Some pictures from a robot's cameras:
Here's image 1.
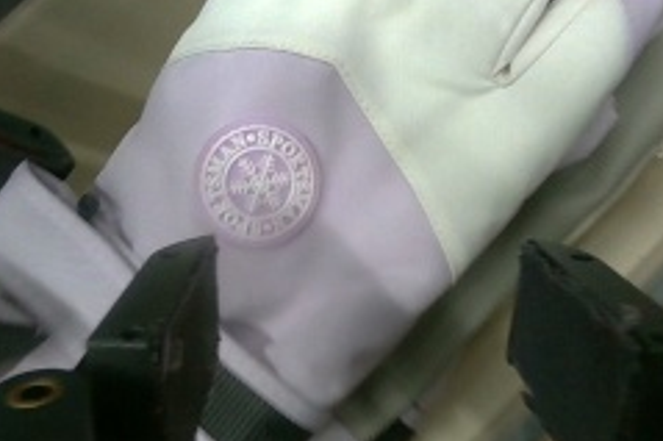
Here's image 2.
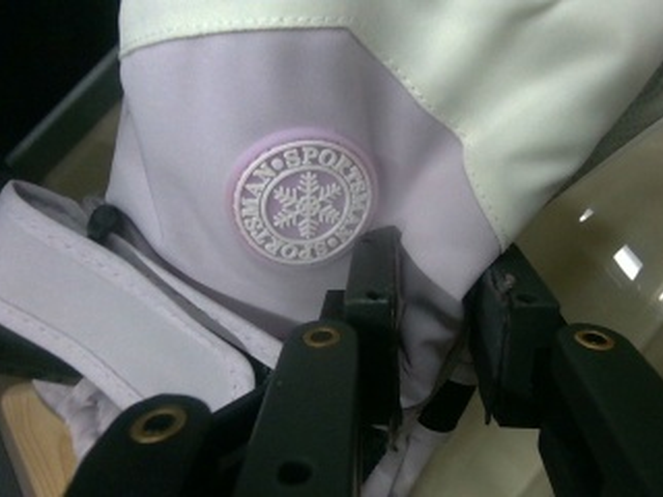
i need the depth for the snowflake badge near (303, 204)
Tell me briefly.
Roughly 79 mm.
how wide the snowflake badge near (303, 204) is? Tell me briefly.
24 mm, roughly.
